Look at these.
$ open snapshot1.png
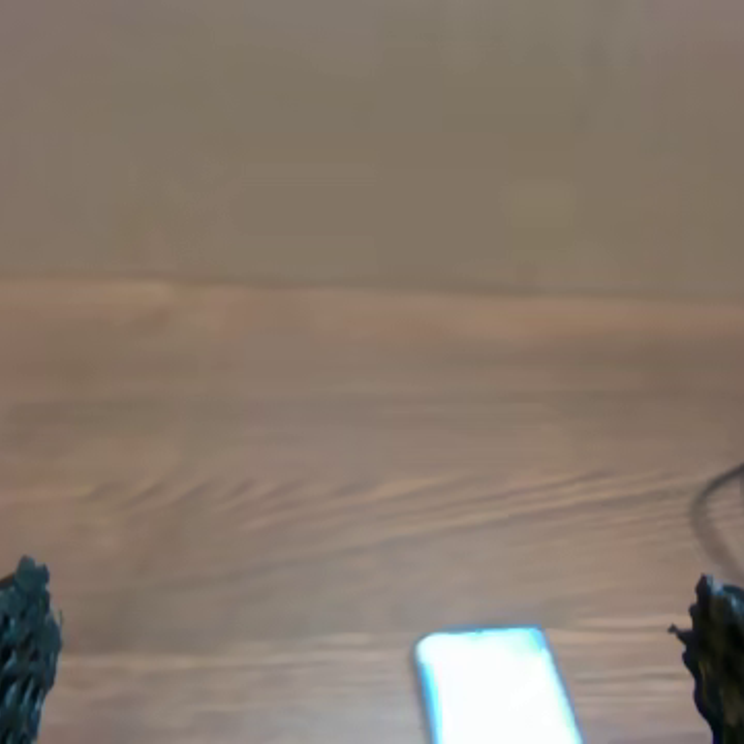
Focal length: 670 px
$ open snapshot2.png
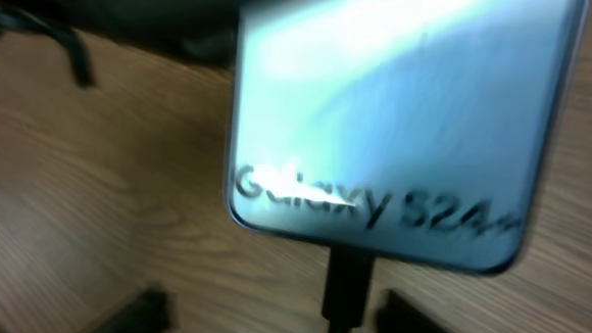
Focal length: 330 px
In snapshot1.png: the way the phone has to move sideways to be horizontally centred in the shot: left.
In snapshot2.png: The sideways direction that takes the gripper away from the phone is left.
